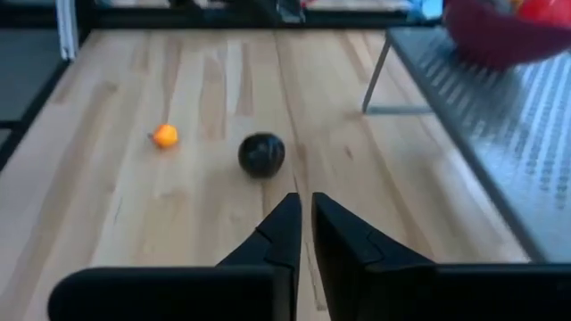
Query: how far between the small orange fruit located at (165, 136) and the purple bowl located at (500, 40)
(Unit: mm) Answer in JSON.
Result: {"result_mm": 395}
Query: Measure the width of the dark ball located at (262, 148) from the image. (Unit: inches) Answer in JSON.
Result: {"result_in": 2.2}
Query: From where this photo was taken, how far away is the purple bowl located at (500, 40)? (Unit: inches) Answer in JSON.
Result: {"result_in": 10.8}
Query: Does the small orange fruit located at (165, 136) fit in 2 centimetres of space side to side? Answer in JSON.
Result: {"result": false}
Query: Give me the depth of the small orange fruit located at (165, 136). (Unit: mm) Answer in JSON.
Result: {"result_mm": 391}
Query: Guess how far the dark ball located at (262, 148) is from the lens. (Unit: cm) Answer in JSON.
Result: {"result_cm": 34.2}
